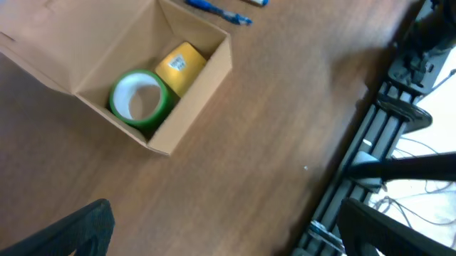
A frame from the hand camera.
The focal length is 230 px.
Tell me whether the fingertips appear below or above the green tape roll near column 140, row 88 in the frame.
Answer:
Below.
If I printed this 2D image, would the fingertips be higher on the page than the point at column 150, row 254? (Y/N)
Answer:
Y.
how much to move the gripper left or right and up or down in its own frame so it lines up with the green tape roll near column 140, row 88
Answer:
Left 15.8 cm; down 4.6 cm.
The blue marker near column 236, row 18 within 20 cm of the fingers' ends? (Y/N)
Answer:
N.
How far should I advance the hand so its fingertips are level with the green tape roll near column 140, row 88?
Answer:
Approx. 33.1 cm.
